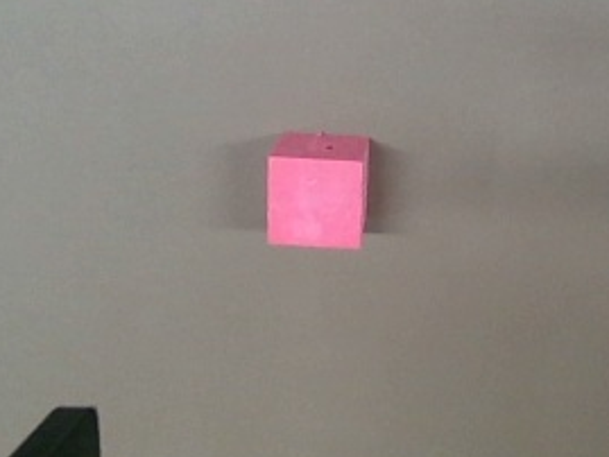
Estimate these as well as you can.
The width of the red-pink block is 2.4 inches.
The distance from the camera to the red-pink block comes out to 21.7 inches.
